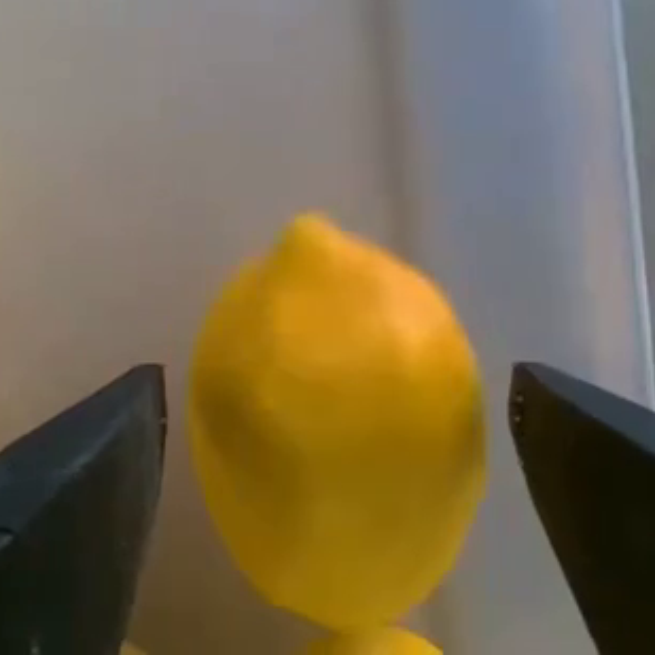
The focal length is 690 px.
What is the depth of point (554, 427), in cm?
9.2
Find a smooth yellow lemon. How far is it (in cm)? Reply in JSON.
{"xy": [335, 448], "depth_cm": 10.0}
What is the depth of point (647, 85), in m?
1.187
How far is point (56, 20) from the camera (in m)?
0.136
